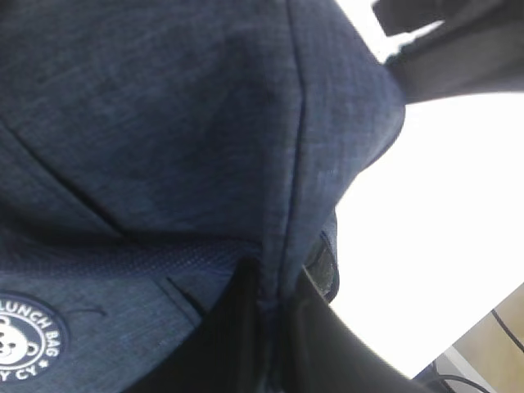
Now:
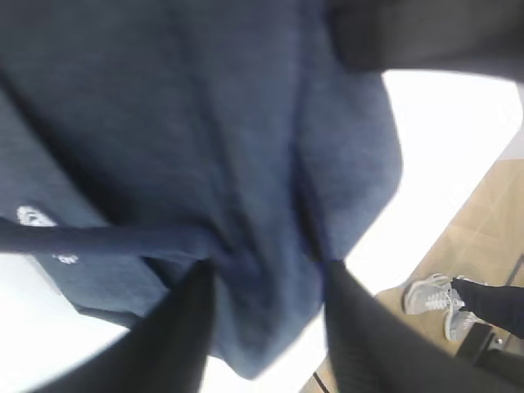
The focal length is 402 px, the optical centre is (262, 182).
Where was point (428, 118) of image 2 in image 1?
out of view
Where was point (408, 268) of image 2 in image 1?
out of view
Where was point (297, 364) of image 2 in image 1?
[474, 279]
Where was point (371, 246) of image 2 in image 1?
out of view
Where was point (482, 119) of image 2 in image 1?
out of view
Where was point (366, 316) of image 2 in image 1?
on the gripper
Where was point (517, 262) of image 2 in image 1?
out of view
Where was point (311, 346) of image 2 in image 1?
[489, 265]
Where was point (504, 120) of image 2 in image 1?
out of view
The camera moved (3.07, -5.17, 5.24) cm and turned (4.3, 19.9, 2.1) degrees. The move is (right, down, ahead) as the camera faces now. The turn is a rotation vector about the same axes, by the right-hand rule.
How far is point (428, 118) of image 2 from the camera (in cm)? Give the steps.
Same point in image 1: out of view, so can't triangulate
Depth by eye ≈ 52.0 cm
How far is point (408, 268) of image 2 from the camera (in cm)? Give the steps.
Same point in image 1: out of view, so can't triangulate
Depth by eye ≈ 49.1 cm
